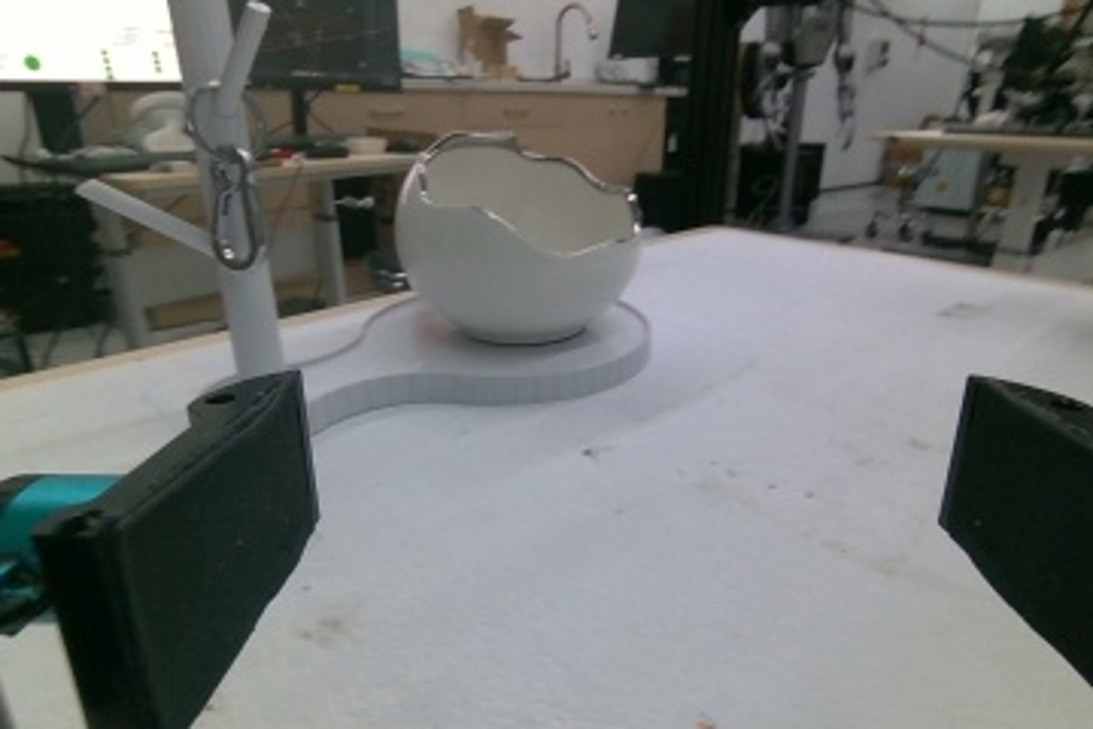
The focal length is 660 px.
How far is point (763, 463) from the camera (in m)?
0.273
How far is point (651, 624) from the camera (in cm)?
18.5
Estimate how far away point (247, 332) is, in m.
0.284
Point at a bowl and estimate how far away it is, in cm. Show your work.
Position in the image: (520, 247)
Edge pixels: (401, 197), (621, 292)
Apparent size = sqrt((621 - 401)**2 + (292 - 197)**2) = 240 px
Physical size ~ 12.4 cm
Distance from the camera = focal length * physical size / apparent size = 660 * 12.4 / 240 = 34.1 cm
